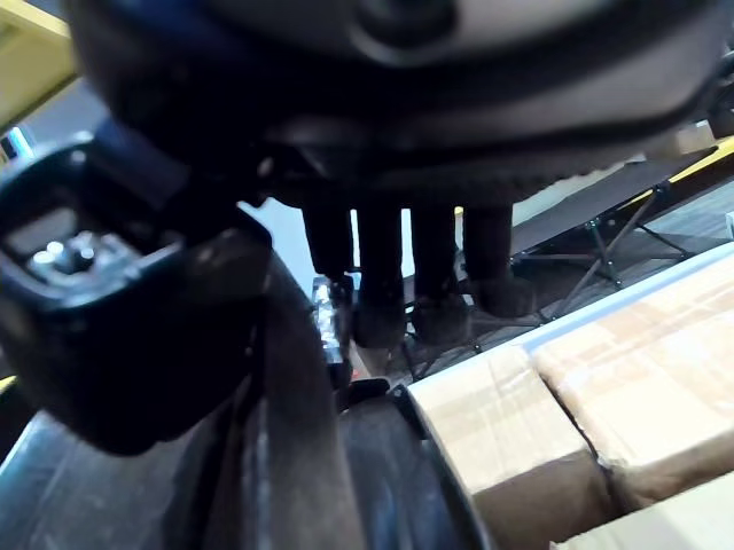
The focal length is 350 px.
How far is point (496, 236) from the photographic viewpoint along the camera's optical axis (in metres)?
0.105

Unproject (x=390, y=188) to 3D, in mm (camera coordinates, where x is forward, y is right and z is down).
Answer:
(61, 3, -17)

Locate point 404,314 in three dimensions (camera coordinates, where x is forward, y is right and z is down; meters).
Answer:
(0.105, 0.009, 0.009)

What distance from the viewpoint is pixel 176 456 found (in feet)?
0.220

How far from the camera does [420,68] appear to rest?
4.4cm

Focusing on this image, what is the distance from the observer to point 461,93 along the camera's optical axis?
4.6 centimetres

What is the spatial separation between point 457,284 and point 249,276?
0.072 meters

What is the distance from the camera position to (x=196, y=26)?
42 mm

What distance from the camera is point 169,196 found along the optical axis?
0.180ft

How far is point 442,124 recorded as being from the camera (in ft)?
0.161

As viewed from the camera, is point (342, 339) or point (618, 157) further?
point (342, 339)

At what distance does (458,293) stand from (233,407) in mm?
76

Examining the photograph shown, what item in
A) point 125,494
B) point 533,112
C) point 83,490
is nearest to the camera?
point 533,112

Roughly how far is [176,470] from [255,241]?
0.046 metres

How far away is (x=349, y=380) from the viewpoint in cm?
8.5

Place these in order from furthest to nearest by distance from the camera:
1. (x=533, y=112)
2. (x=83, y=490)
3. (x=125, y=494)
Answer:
(x=83, y=490)
(x=125, y=494)
(x=533, y=112)

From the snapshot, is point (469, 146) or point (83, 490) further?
point (83, 490)

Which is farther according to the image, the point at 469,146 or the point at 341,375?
the point at 341,375

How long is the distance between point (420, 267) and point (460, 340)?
1.13 inches

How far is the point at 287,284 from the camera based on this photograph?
0.072 metres

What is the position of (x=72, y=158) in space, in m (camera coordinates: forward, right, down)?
(0.052, -0.046, -0.019)

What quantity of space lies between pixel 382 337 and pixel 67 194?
76mm

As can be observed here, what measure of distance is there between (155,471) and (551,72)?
0.316 feet
